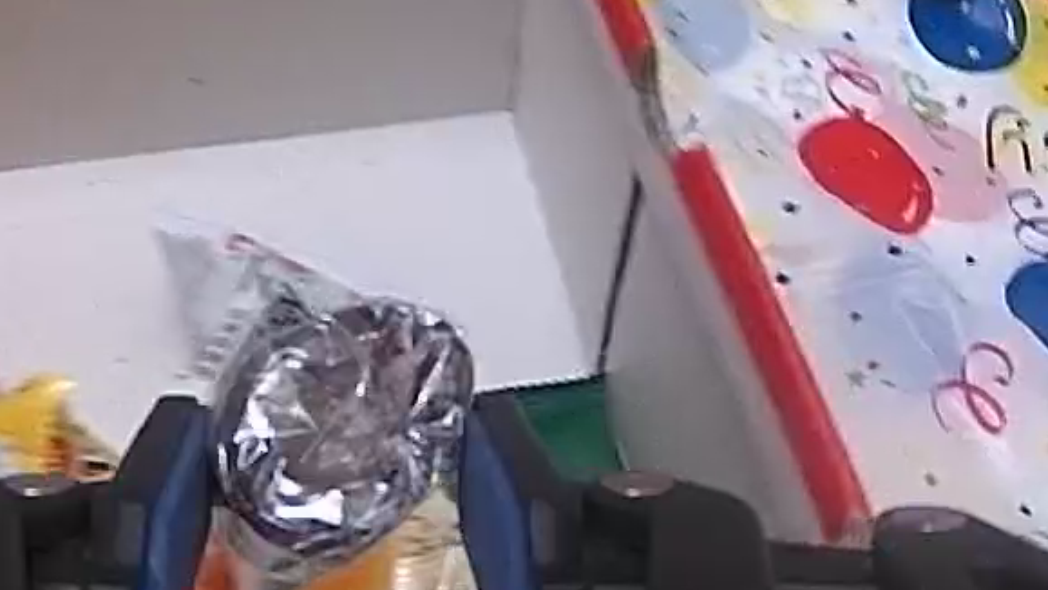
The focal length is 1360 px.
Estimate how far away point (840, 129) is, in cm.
39.6
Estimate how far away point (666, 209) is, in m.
0.268
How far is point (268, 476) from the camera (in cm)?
13.7
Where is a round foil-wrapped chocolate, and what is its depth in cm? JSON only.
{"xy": [344, 409], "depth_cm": 14.1}
